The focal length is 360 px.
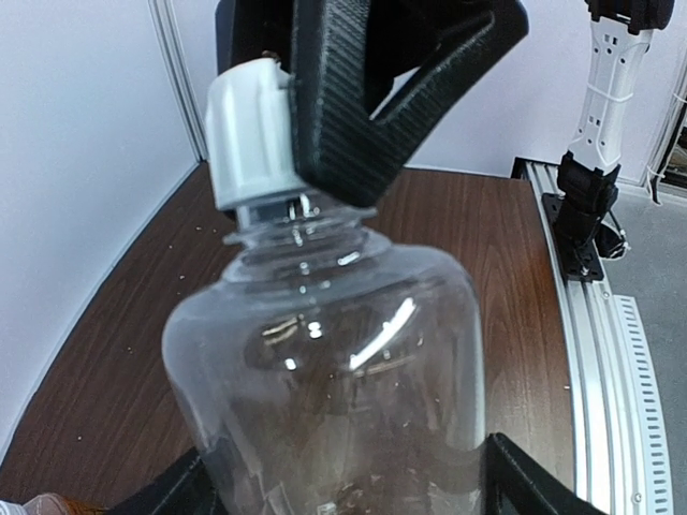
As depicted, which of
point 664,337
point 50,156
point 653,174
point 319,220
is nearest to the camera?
point 319,220

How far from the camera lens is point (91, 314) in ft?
1.535

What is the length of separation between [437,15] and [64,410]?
561mm

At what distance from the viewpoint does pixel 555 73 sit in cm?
51.1

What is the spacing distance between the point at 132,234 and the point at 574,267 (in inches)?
29.88

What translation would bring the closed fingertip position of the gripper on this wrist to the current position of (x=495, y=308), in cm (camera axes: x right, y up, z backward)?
(17.9, 0.3, -33.6)

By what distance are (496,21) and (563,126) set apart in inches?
26.40

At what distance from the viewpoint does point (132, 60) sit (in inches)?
20.48

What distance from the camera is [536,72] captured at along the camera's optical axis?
0.520 m

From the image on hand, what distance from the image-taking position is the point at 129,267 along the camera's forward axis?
0.534 m

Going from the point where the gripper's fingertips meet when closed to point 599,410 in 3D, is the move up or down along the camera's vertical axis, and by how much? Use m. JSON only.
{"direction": "down", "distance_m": 0.105}

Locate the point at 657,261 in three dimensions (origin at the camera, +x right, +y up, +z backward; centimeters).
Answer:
(50.3, 1.2, -45.0)

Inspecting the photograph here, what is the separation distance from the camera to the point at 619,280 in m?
0.434

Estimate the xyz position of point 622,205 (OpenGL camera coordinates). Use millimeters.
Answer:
(511, 120, -548)

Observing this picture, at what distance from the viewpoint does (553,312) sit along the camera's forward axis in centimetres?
41.4

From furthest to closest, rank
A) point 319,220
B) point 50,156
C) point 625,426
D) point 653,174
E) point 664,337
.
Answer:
1. point 653,174
2. point 50,156
3. point 664,337
4. point 625,426
5. point 319,220

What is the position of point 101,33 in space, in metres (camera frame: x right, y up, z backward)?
(-0.436, 0.407, -0.429)

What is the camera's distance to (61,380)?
38.9 centimetres

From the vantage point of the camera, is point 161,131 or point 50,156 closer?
point 50,156

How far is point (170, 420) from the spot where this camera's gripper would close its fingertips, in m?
0.357

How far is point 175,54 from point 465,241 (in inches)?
26.79

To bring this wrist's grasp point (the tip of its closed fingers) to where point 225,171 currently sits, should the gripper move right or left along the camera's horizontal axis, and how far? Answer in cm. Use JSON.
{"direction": "left", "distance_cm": 2.3}

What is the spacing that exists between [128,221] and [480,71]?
2.292 feet

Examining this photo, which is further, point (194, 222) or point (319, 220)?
point (194, 222)

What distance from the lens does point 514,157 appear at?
654 mm

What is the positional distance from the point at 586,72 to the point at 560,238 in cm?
32.5

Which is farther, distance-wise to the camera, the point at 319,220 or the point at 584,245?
the point at 584,245
